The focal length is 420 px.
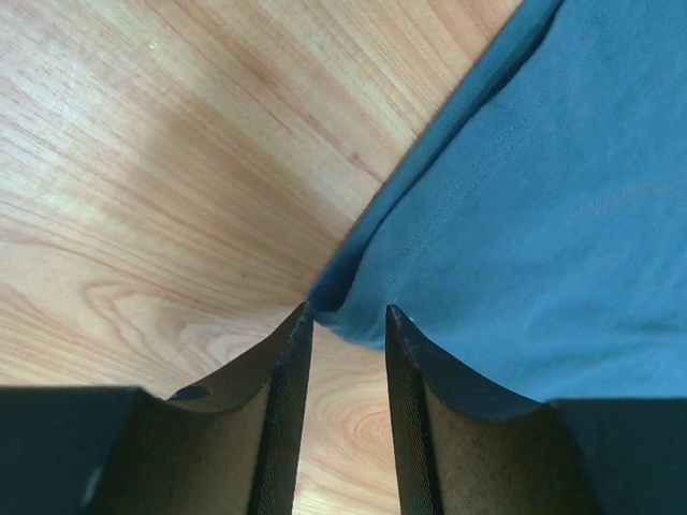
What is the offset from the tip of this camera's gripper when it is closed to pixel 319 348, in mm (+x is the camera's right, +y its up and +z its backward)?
(-11, -15, -19)

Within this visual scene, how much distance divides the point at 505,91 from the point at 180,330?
0.140 meters

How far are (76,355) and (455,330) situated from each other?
146mm

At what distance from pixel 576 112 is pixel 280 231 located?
0.123 meters

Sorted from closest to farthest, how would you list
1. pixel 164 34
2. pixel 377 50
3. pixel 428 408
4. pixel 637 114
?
pixel 428 408
pixel 164 34
pixel 377 50
pixel 637 114

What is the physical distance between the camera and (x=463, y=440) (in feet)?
0.152

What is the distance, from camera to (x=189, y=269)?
0.442ft

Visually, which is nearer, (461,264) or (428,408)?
(428,408)

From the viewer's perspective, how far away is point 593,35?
0.485ft

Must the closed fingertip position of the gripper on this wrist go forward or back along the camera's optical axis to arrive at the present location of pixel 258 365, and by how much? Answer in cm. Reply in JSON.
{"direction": "back", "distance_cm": 5.7}

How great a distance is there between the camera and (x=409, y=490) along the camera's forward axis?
8.8 centimetres

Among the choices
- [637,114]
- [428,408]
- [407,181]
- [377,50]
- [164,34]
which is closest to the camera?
[428,408]

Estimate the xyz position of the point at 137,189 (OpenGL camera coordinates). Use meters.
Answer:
(-0.061, 0.020, -0.119)

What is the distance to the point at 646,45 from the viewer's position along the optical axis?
0.159 meters

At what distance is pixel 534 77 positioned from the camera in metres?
0.147

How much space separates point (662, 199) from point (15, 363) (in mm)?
274

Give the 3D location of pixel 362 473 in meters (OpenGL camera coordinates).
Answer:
(0.006, -0.110, -0.214)

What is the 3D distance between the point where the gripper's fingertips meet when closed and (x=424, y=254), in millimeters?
40

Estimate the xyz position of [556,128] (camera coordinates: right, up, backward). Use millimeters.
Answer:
(80, 51, -161)

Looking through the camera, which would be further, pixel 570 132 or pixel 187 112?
pixel 570 132

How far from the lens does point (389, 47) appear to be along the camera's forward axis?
12.6cm

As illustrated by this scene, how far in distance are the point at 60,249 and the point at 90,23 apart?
61 mm

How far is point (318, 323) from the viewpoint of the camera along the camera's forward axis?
0.161 m

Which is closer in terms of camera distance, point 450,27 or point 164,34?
point 164,34

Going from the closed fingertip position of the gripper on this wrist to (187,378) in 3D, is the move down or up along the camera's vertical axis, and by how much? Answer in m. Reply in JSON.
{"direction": "down", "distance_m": 0.023}

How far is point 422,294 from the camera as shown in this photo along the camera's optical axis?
6.79 inches
